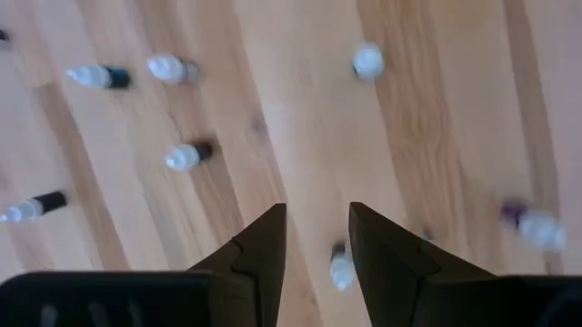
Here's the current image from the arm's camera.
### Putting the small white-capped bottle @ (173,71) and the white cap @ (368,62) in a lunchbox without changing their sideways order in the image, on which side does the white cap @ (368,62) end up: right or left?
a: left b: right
b

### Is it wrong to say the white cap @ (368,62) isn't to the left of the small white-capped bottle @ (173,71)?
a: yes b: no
b

